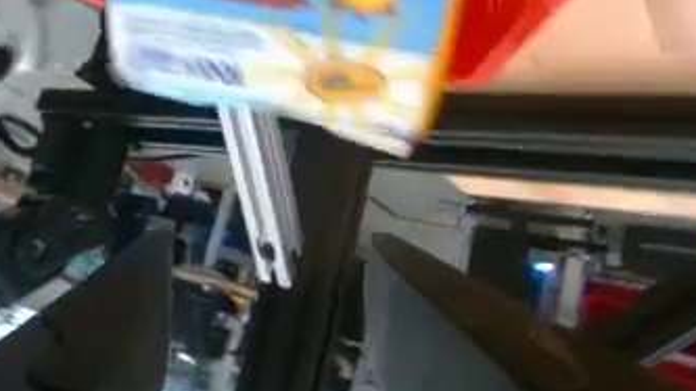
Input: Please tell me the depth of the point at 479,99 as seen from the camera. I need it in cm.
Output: around 33.0 centimeters
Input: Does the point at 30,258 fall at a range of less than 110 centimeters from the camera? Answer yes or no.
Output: yes
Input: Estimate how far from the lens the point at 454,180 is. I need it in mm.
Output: around 425 millimeters
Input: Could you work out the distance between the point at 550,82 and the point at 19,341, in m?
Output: around 0.268 meters
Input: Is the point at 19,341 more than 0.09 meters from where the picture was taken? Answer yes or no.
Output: no
